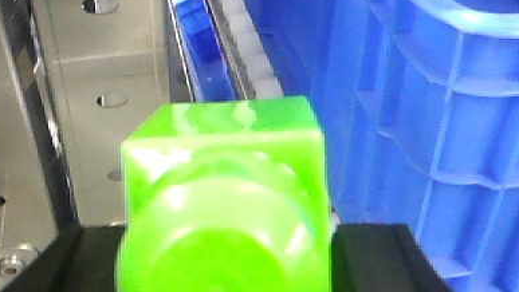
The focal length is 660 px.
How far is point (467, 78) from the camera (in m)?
0.238
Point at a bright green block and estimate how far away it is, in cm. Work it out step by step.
Location: (224, 284)
Edge pixels: (116, 267), (327, 263)
Apparent size = √((327 - 116)² + (267 - 263)²) = 211 px
Actual size ≈ 2.8 cm
Depth = focal length × actual size / apparent size = 660 × 2.8 / 211 = 8.8 cm
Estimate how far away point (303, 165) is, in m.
0.098
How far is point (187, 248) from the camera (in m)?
0.084
